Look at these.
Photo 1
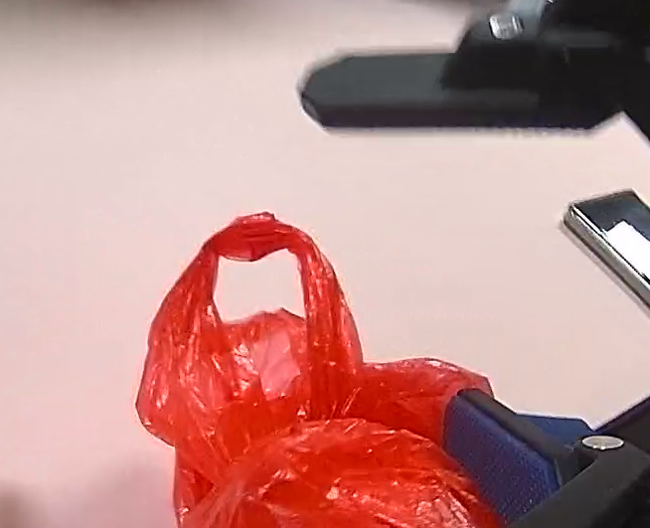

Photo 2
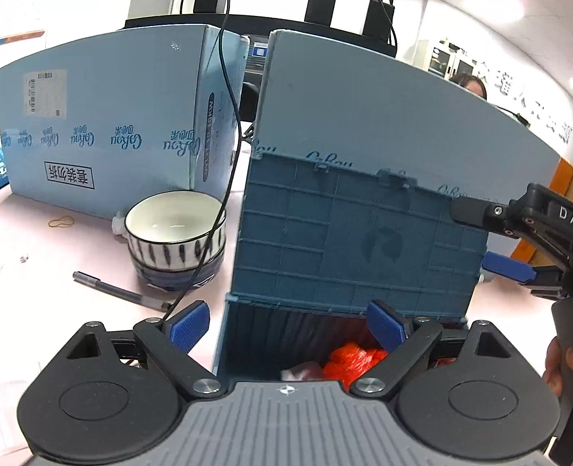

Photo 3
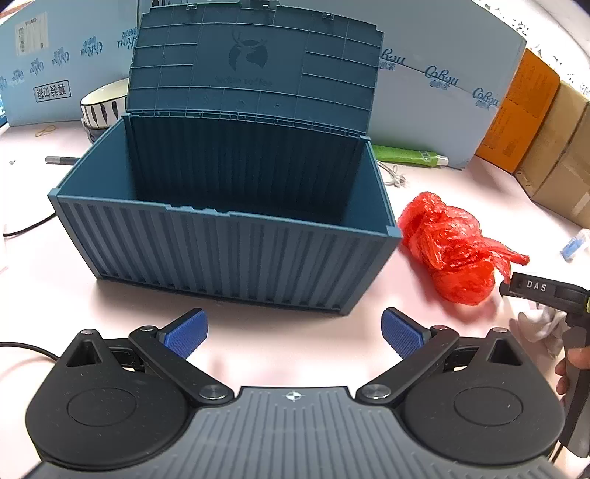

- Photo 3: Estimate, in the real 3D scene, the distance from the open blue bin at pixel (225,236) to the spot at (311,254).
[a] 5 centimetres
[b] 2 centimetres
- a
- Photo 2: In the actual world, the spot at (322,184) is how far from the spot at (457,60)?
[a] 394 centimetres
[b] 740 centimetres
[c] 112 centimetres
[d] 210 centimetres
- a
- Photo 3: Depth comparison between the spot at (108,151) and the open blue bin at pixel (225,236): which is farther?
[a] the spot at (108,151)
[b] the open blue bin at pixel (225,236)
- a
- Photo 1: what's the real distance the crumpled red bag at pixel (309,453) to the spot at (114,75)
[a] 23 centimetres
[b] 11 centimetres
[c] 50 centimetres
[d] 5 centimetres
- a
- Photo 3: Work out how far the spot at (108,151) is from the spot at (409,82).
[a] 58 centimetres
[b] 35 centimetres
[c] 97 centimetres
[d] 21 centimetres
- b
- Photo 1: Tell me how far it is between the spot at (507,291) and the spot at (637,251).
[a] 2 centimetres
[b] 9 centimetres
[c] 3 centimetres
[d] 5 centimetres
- b
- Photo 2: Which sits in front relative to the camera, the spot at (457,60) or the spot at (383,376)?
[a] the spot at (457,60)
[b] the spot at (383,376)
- b
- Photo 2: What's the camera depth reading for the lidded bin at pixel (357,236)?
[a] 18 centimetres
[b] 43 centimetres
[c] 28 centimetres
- a
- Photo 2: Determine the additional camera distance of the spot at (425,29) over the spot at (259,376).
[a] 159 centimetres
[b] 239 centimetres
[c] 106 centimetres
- b
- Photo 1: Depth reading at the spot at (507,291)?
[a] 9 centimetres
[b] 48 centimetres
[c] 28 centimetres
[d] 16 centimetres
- c
